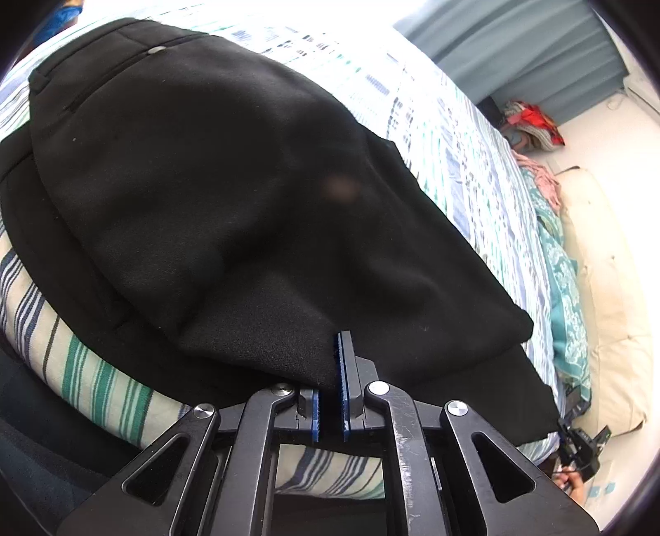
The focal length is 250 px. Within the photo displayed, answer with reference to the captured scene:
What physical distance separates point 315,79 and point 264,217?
0.254m

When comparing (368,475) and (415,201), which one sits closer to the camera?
(368,475)

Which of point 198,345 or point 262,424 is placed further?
point 198,345

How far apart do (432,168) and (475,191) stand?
18.2cm

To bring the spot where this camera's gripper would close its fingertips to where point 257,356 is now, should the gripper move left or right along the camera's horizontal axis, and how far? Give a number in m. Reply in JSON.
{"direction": "left", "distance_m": 0.025}

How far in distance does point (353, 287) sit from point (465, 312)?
111mm

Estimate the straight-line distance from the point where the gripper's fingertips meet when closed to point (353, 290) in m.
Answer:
0.031

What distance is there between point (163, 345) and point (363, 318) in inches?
4.01

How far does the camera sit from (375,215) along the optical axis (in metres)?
0.156

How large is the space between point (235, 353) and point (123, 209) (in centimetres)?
8.4

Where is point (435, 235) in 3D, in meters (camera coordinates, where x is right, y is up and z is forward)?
(0.090, 0.032, 0.197)

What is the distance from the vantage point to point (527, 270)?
557mm

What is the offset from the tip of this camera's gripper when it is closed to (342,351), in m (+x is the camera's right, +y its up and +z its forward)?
(0.006, 0.003, -0.029)

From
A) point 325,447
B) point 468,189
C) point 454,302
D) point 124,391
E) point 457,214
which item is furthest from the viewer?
point 468,189

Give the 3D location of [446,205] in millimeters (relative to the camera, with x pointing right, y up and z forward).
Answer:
(163, 93, 314)

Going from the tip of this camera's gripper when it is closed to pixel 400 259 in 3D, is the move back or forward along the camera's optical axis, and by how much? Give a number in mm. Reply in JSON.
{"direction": "forward", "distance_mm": 32}

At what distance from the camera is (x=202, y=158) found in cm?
10.9

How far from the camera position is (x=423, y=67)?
74.9 cm

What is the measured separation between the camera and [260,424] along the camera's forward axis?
2.40 inches

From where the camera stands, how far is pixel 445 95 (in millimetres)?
720

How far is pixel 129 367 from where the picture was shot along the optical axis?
0.269 ft

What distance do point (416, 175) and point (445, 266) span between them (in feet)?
0.504

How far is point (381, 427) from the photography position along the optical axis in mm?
65

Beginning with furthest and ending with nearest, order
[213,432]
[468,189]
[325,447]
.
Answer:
[468,189] > [325,447] > [213,432]

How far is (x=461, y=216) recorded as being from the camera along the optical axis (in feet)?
1.115

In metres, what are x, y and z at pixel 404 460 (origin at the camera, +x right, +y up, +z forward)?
(0.018, -0.045, 0.047)

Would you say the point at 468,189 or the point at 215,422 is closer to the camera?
the point at 215,422
